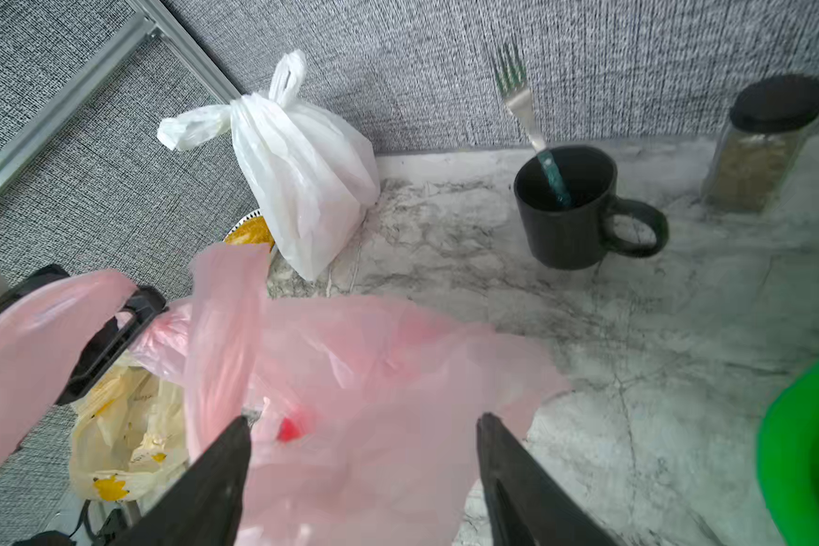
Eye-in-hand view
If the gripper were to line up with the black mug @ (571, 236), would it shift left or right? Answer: Right
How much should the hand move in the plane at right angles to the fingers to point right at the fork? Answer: 14.2 cm to the right, 9.3 cm up
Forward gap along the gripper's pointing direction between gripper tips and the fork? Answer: 28.5 cm
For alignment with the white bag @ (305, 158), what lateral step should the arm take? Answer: 9.2 cm to the left
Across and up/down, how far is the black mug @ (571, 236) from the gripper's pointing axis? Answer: 19.8 cm to the right, 3.2 cm down
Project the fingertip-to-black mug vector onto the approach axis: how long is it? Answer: 21.9 cm
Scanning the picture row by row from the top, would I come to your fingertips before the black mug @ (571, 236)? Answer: No
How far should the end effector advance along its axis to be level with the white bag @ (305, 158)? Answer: 42.2 cm
